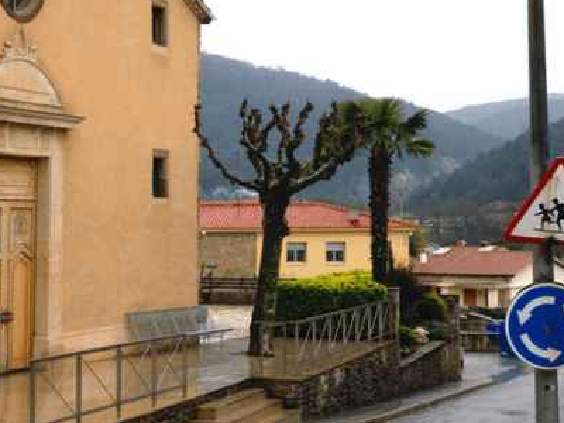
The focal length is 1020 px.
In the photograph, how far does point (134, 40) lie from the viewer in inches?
839

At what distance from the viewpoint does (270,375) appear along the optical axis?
17296 millimetres

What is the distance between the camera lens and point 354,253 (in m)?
47.3

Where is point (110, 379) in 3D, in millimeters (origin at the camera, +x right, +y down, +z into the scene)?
(-2613, 2576, 15880)

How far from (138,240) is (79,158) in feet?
7.94

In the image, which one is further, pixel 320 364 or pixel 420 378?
pixel 420 378

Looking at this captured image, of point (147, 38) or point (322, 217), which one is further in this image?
point (322, 217)

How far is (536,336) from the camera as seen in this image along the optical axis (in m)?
6.52

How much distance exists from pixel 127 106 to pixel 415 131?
1213 centimetres

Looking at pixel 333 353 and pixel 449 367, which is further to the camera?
pixel 449 367

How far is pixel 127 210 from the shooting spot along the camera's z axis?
821 inches

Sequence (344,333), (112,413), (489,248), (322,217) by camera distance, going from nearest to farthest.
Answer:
(112,413), (344,333), (322,217), (489,248)

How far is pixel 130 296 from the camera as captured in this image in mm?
20880

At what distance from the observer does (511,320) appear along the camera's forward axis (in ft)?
21.7

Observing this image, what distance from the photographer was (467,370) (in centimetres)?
3404

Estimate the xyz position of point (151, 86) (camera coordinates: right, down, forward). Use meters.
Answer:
(-2.75, -2.64, 21.83)

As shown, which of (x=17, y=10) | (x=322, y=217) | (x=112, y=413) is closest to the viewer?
(x=112, y=413)

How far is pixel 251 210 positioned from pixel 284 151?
1075 inches

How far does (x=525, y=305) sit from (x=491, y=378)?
24811 millimetres

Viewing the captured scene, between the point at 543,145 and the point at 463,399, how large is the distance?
17730mm

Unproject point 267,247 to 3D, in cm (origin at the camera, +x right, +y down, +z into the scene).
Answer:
(-29, 70, 1997)

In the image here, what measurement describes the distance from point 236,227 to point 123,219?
24.2m

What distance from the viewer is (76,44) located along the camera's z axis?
64.3 ft
